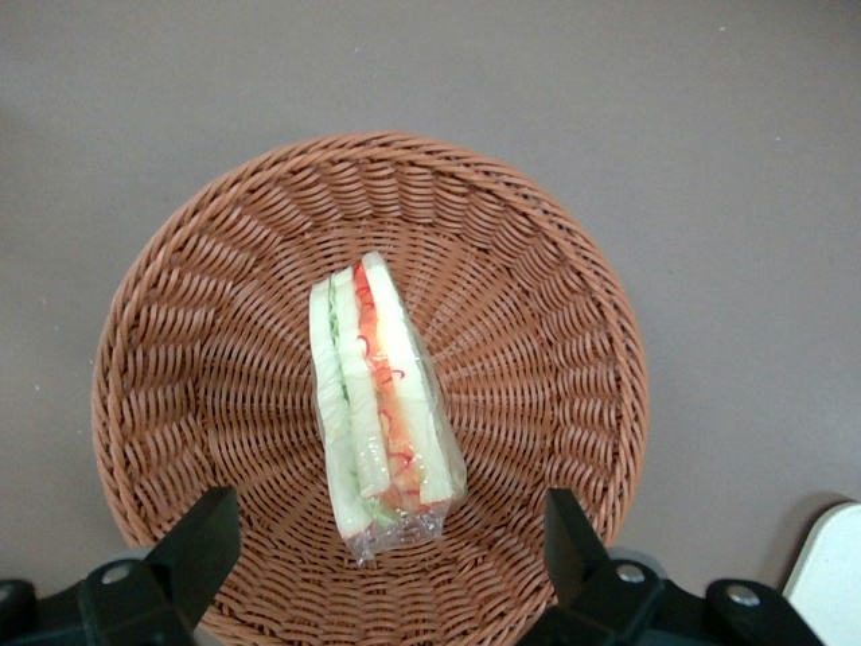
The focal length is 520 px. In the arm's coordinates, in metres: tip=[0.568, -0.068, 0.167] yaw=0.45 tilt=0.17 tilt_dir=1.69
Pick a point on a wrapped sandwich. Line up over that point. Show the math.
Wrapped sandwich: at (381, 404)
Spot straight below the gripper: (397, 457)
Error right in the image ≈ -0.007 m
Error up in the image ≈ 0.020 m
Image right, in the arm's axes = (cos(yaw), sin(yaw)) = (cos(0.45), sin(0.45)) = (0.900, 0.435)
Image up, in the arm's axes = (-sin(yaw), cos(yaw)) = (-0.435, 0.900)
Move = error right × image right + error up × image up = -0.007 × (0.900, 0.435) + 0.020 × (-0.435, 0.900) = (-0.015, 0.015) m
Goal = tip + move = (0.568, -0.068) + (-0.015, 0.015) = (0.553, -0.053) m
Distance to move = √((-0.015)² + 0.015²) = 0.021 m
Lined up already (within 0.02 m)? 0.021 ≥ 0.02, so no
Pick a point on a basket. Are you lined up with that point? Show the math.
Basket: at (189, 337)
Spot straight below the gripper: (397, 457)
Error right in the image ≈ -0.121 m
Error up in the image ≈ 0.049 m
Image right, in the arm's axes = (cos(yaw), sin(yaw)) = (cos(0.45), sin(0.45)) = (0.900, 0.435)
Image up, in the arm's axes = (-sin(yaw), cos(yaw)) = (-0.435, 0.900)
Move = error right × image right + error up × image up = -0.121 × (0.900, 0.435) + 0.049 × (-0.435, 0.900) = (-0.130, -0.009) m
Goal = tip + move = (0.568, -0.068) + (-0.130, -0.009) = (0.438, -0.077) m
Distance to move = √((-0.130)² + (-0.009)²) = 0.130 m
Lined up (within 0.02 m)? 0.130 ≥ 0.02, so no
